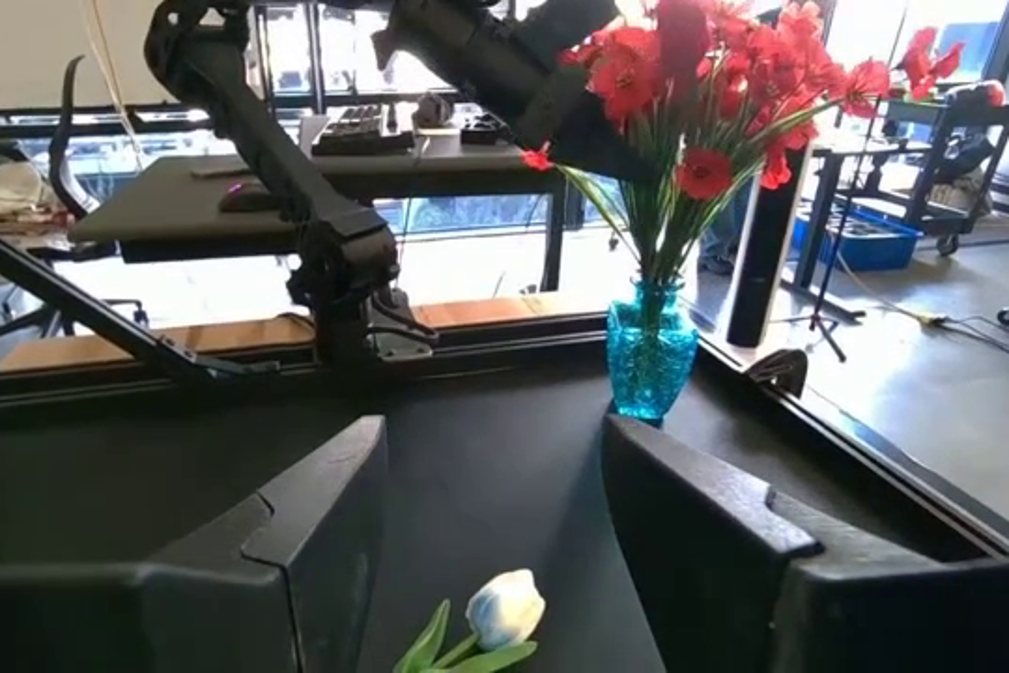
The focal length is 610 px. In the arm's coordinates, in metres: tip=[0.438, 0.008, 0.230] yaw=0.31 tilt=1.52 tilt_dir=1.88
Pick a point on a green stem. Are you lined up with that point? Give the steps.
Green stem: at (466, 645)
Spot straight below the gripper: below the image
Gap right in the image ≈ -0.001 m
Gap up in the image ≈ 0.146 m
Image right, in the arm's axes = (cos(yaw), sin(yaw)) = (cos(0.31), sin(0.31)) = (0.952, 0.305)
Image up, in the arm's axes = (-sin(yaw), cos(yaw)) = (-0.305, 0.952)
Move = gap right * image right + gap up * image up = -0.001 * (0.952, 0.305) + 0.146 * (-0.305, 0.952) = (-0.045, 0.139) m
Target = tip + move = (0.438, 0.008) + (-0.045, 0.139) = (0.393, 0.147) m
Distance to move = sqrt((-0.045)^2 + 0.139^2) = 0.146 m
Lined up (within 0.02 m)? 0.146 >= 0.02, so no
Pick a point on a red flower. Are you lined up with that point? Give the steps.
Red flower: at (703, 171)
Spot straight below the gripper: below the image
Gap right in the image ≈ 0.154 m
Gap up in the image ≈ 0.312 m
Image right, in the arm's axes = (cos(yaw), sin(yaw)) = (cos(0.31), sin(0.31)) = (0.952, 0.305)
Image up, in the arm's axes = (-sin(yaw), cos(yaw)) = (-0.305, 0.952)
Move = gap right * image right + gap up * image up = 0.154 * (0.952, 0.305) + 0.312 * (-0.305, 0.952) = (0.051, 0.344) m
Target = tip + move = (0.438, 0.008) + (0.051, 0.344) = (0.489, 0.352) m
Distance to move = sqrt(0.051^2 + 0.344^2) = 0.348 m
Lined up (within 0.02 m)? 0.348 >= 0.02, so no
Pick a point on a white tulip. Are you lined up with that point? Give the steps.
White tulip: at (503, 614)
Spot straight below the gripper: below the image
Gap right in the image ≈ 0.019 m
Gap up in the image ≈ 0.147 m
Image right, in the arm's axes = (cos(yaw), sin(yaw)) = (cos(0.31), sin(0.31)) = (0.952, 0.305)
Image up, in the arm's axes = (-sin(yaw), cos(yaw)) = (-0.305, 0.952)
Move = gap right * image right + gap up * image up = 0.019 * (0.952, 0.305) + 0.147 * (-0.305, 0.952) = (-0.027, 0.146) m
Target = tip + move = (0.438, 0.008) + (-0.027, 0.146) = (0.411, 0.154) m
Distance to move = sqrt((-0.027)^2 + 0.146^2) = 0.148 m
Lined up (within 0.02 m)? 0.148 >= 0.02, so no
